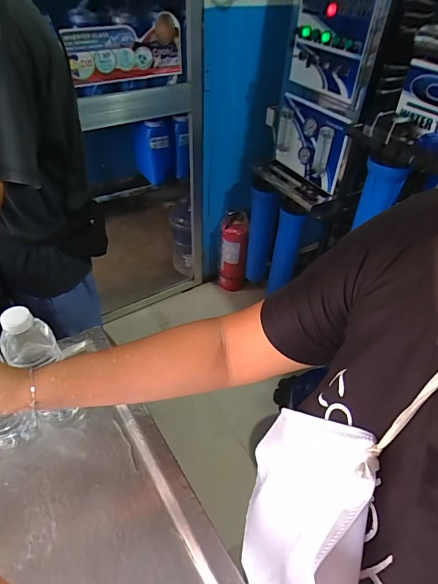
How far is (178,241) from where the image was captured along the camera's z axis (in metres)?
2.027

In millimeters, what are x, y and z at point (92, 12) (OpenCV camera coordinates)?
(-664, -1461, 1965)

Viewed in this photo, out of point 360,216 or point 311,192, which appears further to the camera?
point 311,192

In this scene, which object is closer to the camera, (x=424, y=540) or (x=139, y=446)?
(x=424, y=540)

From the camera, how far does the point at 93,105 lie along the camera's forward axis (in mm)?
1222

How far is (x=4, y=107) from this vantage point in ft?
2.021

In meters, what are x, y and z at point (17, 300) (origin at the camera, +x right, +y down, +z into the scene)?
(-0.476, 0.020, 0.887)

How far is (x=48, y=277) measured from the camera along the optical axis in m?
0.901

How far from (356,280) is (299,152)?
134.2cm

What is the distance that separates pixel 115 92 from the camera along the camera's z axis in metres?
1.243

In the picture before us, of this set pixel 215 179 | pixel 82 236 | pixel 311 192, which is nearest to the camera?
pixel 82 236

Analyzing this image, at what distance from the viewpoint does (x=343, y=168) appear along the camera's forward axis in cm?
133.8

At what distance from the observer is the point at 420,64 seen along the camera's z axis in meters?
1.030

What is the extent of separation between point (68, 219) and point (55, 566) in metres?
0.663

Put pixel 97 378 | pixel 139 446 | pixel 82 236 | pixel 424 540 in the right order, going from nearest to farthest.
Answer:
1. pixel 424 540
2. pixel 97 378
3. pixel 139 446
4. pixel 82 236

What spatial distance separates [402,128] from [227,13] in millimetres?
724

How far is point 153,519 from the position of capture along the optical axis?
465 millimetres

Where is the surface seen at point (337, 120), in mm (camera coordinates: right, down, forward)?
(408, -591, 1296)

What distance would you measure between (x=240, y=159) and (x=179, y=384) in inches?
60.40

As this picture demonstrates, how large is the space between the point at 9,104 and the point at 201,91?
96.4 centimetres

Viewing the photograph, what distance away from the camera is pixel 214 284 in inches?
82.01

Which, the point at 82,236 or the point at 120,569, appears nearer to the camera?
the point at 120,569

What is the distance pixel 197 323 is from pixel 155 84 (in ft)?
3.786
